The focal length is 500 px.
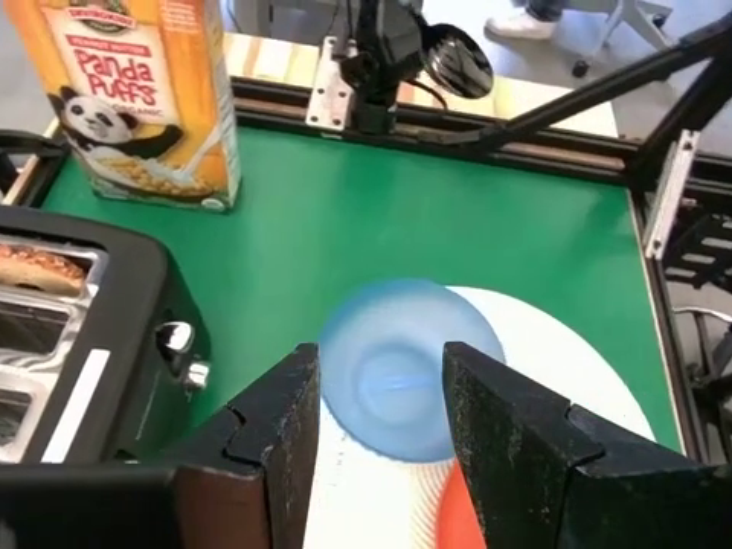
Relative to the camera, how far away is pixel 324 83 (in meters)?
0.688

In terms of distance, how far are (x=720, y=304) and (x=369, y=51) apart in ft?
4.889

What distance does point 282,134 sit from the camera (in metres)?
0.652

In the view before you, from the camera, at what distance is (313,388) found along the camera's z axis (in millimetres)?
88

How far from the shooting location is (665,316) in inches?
23.32

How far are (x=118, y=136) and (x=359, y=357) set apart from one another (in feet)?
1.048

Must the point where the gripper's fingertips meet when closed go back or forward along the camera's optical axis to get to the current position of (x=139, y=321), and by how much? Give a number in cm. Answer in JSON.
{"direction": "forward", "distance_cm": 21.4}

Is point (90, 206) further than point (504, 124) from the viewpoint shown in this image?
No

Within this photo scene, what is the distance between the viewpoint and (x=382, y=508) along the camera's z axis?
43.3 cm

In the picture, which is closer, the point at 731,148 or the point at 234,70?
the point at 234,70

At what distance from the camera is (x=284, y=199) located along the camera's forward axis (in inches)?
23.57

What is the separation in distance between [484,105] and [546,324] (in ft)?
1.112

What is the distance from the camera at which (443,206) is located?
628 millimetres

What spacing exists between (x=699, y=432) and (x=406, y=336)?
320mm

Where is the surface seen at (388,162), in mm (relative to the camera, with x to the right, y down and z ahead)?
(28, -147, 653)

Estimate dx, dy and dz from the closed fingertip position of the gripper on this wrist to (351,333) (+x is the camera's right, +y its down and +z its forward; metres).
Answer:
(-0.018, 0.036, 0.366)

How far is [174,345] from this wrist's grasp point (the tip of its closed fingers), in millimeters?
278

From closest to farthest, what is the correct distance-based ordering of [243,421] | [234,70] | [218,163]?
[243,421] → [218,163] → [234,70]

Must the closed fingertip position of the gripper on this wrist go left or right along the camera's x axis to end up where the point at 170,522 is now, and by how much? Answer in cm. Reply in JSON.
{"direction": "left", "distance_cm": 1.8}

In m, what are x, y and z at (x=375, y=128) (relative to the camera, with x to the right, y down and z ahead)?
(0.012, -0.189, 0.646)

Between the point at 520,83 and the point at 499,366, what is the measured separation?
76.7 centimetres

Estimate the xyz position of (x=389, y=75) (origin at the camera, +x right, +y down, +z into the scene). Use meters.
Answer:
(0.026, -0.230, 0.574)

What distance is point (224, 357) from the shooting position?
1.591 feet

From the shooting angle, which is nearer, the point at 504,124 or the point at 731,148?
the point at 504,124

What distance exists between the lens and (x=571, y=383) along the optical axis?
1.719 feet

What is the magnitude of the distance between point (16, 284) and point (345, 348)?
0.272 metres

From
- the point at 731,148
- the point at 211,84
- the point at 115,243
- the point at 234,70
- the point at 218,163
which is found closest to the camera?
the point at 115,243
